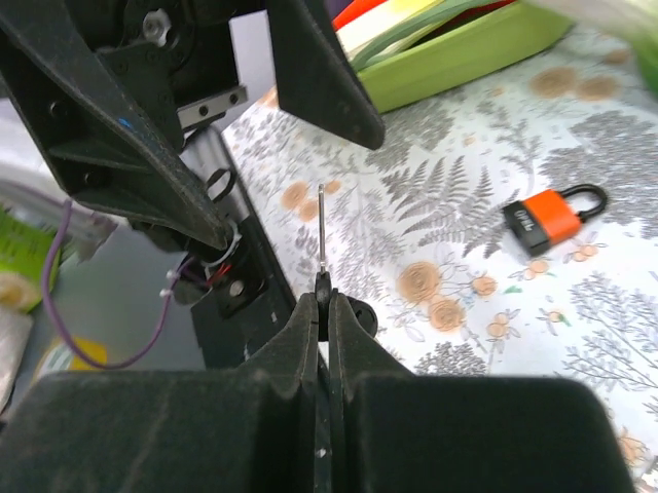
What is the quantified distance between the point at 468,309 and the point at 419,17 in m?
0.25

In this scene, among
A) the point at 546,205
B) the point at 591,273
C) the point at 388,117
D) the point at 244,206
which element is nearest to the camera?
the point at 591,273

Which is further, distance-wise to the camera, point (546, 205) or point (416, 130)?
point (416, 130)

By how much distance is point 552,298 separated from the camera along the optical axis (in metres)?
0.30

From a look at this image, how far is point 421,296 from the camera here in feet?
1.17

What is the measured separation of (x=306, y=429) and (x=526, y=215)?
0.996 ft

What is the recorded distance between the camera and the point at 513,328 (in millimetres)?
306

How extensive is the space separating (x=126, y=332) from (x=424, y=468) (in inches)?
24.38

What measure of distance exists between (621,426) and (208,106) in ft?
1.01

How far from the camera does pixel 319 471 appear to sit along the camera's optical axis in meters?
0.33

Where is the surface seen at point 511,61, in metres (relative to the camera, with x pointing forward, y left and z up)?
(0.415, -0.189, 0.197)

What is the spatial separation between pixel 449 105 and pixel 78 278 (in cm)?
67.9

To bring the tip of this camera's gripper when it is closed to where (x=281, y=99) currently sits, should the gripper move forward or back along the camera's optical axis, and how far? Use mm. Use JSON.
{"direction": "forward", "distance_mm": 76}

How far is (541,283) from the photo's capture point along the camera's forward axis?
1.018 feet

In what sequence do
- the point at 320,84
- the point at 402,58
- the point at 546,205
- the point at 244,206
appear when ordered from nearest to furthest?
the point at 320,84
the point at 546,205
the point at 402,58
the point at 244,206

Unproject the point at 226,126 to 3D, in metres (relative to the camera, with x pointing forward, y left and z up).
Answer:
(0.694, 0.177, 0.214)

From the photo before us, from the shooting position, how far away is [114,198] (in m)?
0.17

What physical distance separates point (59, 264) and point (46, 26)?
0.81m

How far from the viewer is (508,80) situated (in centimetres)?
42.0

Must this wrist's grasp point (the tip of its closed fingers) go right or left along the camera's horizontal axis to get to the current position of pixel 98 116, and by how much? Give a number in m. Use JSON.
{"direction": "left", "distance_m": 0.075}

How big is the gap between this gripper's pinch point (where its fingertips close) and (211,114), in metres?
0.13

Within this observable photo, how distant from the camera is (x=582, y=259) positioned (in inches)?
11.93

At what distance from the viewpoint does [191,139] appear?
740 mm

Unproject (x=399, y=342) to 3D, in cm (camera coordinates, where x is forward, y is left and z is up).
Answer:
(34.8, -6.0, -7.9)

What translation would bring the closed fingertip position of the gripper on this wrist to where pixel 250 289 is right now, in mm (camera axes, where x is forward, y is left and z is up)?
(319, 90, -25)

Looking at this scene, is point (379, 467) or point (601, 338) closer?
point (379, 467)

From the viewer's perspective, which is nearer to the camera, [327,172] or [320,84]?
[320,84]
